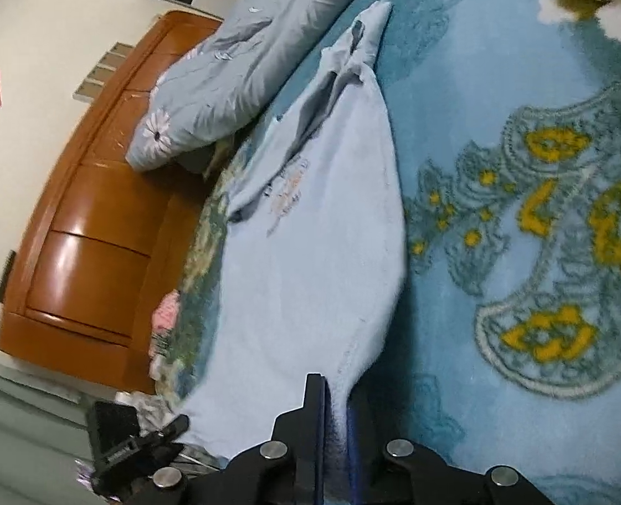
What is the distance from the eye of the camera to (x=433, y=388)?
12.2cm

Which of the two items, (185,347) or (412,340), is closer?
(412,340)

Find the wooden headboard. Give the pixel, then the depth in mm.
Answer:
[98,224], 953 mm

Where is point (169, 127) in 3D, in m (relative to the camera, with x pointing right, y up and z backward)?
(-0.409, 0.371, -0.883)

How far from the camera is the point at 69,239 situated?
90.0 cm

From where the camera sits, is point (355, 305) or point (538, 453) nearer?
point (538, 453)

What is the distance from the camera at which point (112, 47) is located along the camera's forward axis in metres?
1.292

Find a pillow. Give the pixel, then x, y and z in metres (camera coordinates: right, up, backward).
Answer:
[219, 81], at (-0.254, 0.480, -0.837)

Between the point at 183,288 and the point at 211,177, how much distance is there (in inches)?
15.68

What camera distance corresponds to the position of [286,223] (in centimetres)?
32.9

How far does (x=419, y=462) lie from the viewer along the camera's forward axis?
0.068m

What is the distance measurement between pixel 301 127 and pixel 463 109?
238 mm

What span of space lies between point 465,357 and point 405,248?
6.5 cm

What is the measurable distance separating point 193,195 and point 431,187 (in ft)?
3.596

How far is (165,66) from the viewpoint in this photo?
4.066 ft

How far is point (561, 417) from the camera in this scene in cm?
7.1

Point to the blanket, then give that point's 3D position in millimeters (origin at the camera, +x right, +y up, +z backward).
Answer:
(608,246), at (91, 6, -74)

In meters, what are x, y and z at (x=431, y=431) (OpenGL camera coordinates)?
(0.048, -0.070, -0.114)

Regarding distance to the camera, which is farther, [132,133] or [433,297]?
[132,133]

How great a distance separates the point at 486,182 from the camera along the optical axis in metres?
0.131
